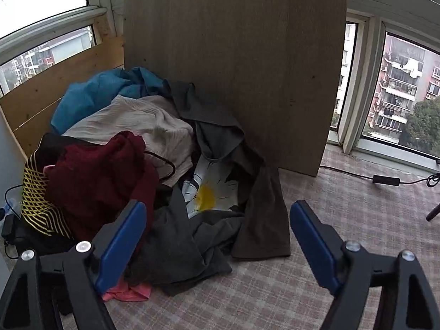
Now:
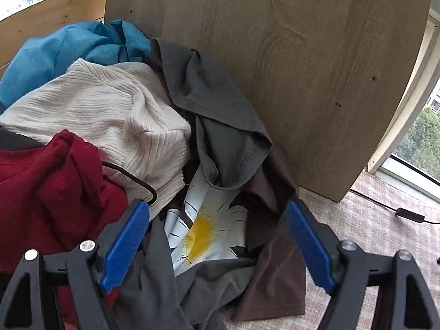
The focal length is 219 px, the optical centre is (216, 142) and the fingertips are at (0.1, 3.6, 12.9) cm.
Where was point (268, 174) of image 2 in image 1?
[245, 152]
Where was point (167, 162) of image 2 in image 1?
[180, 149]
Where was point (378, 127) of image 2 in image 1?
[327, 112]
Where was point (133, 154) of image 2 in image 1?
[159, 145]
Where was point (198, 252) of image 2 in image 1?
[205, 206]
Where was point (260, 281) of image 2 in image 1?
[249, 225]
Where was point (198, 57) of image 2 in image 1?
[194, 87]
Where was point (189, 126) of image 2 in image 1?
[191, 127]
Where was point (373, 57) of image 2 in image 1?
[309, 61]
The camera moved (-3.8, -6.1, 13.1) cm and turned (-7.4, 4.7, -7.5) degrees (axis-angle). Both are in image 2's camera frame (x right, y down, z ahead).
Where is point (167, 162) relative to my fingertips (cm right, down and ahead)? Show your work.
In image 1: (180, 149)
Lens distortion: small
Without the rotation = (180, 149) rotated by (7.4, -4.7, 7.5) degrees = (162, 115)
Parallax in y = 115 - 162 = -47 px
Pixels from centre = 115 - 142 = -27 px
Depth = (focal length · move down - pixels from centre · move ahead) / parallax = (219 · (-6.1) - (-27) · 13.1) / (-47) = (-1335.9 - (-353.7)) / (-47) = -982.2 / (-47) = 20.9 cm
Right of the camera ≈ -4.9 cm
Down from the camera ≈ 2.0 cm
From the fingertips = (right, down, depth) - fingertips = (-4.9, 2.0, 20.9) - (0.1, 3.6, 12.9) = (-5.0, -1.6, 8.0) cm
Would closing now pinch that exact spot? no
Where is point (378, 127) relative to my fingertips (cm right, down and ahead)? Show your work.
In image 1: (327, 112)
Lens distortion: too large to triangulate
Depth ≈ 24.5 cm
Right of the camera ≈ 22.8 cm
Down from the camera ≈ -2.1 cm
From the fingertips = (right, down, depth) - fingertips = (22.8, -2.1, 24.5) - (0.1, 3.6, 12.9) = (22.7, -5.7, 11.6) cm
Would closing now pinch that exact spot? no
